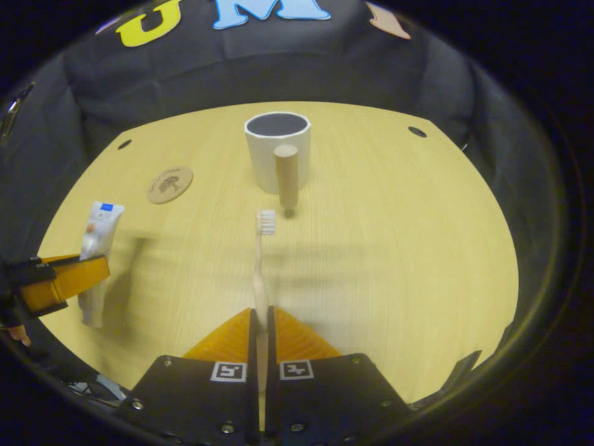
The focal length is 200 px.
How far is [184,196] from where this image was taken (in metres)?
0.27

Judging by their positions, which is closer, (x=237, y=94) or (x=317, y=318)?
(x=317, y=318)

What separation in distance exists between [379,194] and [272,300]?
22.0 cm

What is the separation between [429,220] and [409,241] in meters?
0.07

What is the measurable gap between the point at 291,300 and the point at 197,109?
74.4 centimetres

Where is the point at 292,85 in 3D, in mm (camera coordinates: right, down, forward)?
(14, -493, 487)

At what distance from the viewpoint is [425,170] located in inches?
12.63

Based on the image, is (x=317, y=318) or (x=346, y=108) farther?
(x=346, y=108)

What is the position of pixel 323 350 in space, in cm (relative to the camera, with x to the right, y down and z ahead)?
(1.8, 7.5, 8.5)

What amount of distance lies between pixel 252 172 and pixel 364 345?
30.9 cm

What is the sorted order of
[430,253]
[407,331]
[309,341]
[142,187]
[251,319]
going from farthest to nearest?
[142,187]
[430,253]
[407,331]
[251,319]
[309,341]

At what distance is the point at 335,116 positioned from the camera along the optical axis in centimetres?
44.0

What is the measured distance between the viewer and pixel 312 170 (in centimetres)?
30.7

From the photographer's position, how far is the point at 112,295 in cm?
16.5

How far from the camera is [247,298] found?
0.622 ft

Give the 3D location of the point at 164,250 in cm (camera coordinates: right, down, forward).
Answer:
(-17.0, 4.1, 21.4)

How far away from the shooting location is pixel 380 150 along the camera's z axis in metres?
0.35

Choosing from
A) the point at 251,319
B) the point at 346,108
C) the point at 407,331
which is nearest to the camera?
the point at 251,319

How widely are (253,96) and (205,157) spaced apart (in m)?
0.39

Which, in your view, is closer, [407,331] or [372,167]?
[407,331]

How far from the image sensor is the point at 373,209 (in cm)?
26.2

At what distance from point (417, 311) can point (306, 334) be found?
16.4 centimetres

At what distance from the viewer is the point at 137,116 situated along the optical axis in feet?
1.64
